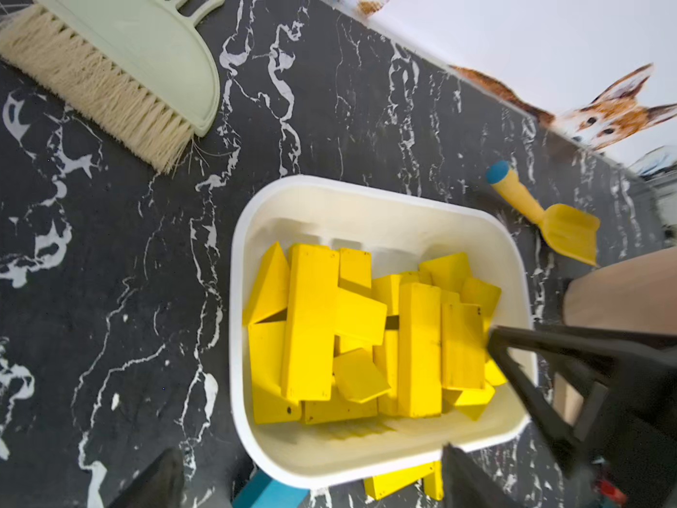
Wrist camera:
Going from the yellow building block at 313,272 to the teal block at 265,503 in camera left/right, up/down and forward/back terms: 29 millimeters left, 130 millimeters down and 15 millimeters back.
Looking at the image, the white bin at 304,210 is positioned relative to the teal block at 265,503 in this vertical direction: up.
